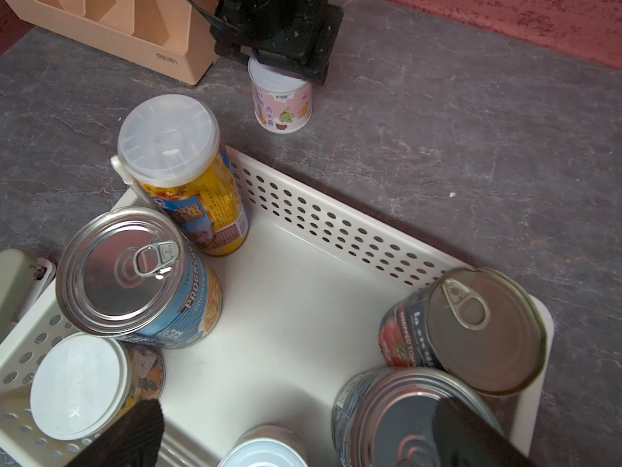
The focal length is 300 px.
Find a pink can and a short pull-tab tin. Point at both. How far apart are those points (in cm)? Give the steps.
Pink can: pixel (282, 92), depth ≈ 32.8 cm
Short pull-tab tin: pixel (475, 319), depth ≈ 18.6 cm
Offset across the image ≈ 23.9 cm
Depth offset = 32.8 − 18.6 = 14.2 cm
Straight-line distance = √(offset across the image² + depth offset²) = √(23.9² + 14.2²) = 27.8 cm
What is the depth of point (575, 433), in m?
0.257
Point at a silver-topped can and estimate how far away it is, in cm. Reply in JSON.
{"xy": [139, 290], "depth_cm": 19.7}
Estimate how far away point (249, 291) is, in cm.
30.4
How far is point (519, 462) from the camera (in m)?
0.067
